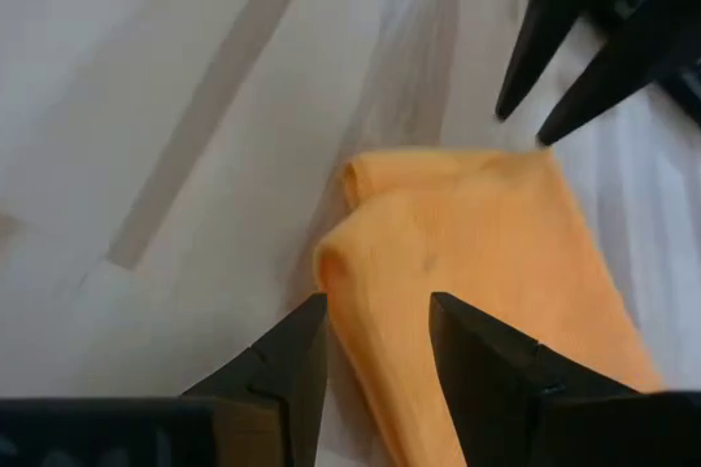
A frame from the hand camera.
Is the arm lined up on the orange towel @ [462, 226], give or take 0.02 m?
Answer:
no
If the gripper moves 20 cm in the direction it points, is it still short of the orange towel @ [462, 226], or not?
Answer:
no
